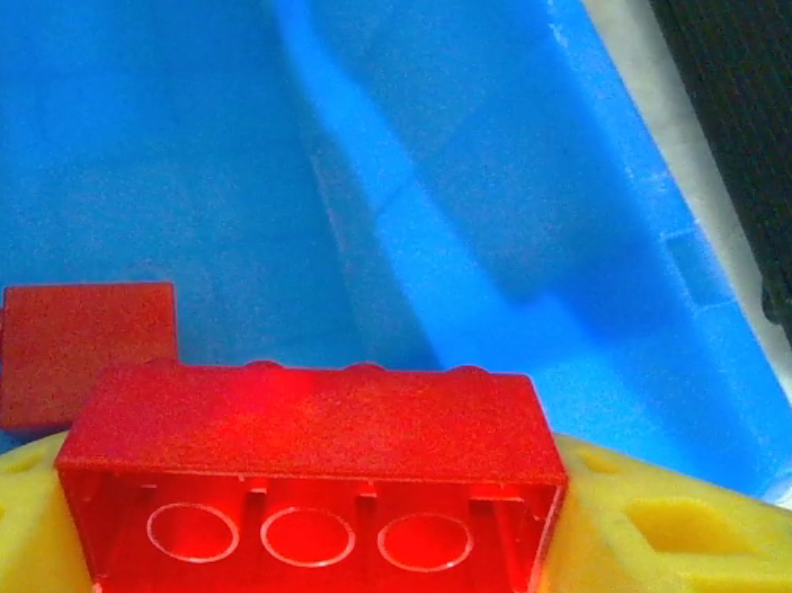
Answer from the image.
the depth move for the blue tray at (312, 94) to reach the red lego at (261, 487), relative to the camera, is closer
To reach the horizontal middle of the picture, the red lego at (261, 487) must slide right.
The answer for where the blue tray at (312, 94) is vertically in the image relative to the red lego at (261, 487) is up.
